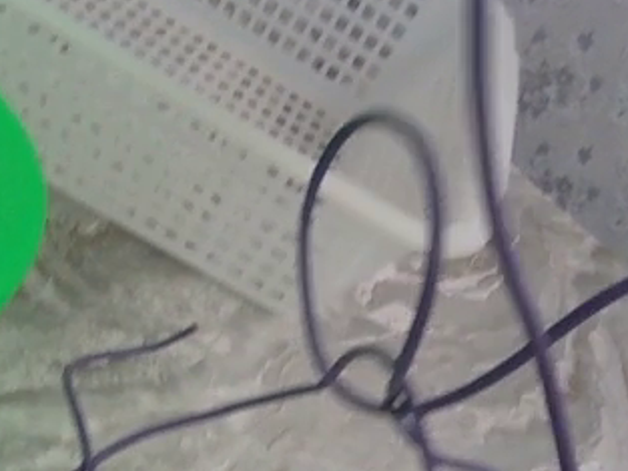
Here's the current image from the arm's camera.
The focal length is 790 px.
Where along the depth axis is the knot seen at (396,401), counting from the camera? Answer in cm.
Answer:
36.6 cm
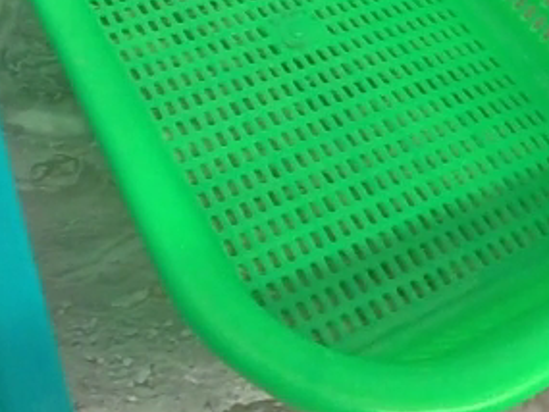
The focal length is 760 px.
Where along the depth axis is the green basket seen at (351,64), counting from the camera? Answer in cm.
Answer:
35.8 cm
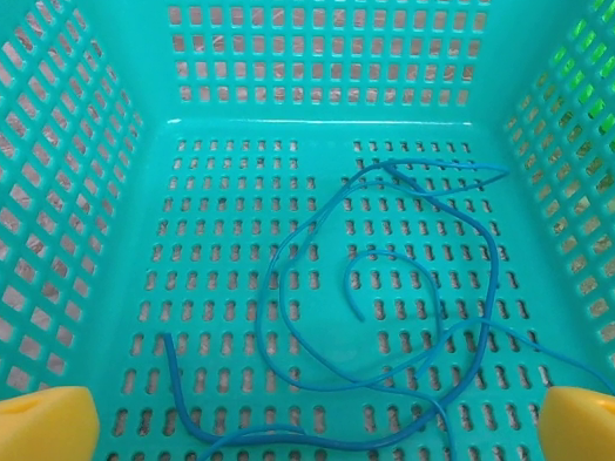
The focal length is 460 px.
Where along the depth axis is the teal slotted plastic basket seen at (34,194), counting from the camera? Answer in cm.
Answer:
16.4 cm
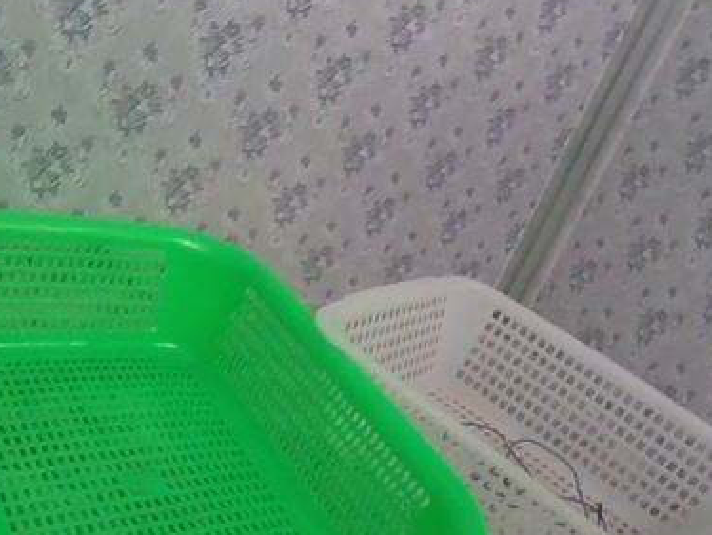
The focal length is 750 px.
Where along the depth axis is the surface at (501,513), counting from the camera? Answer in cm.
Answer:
48.0 cm
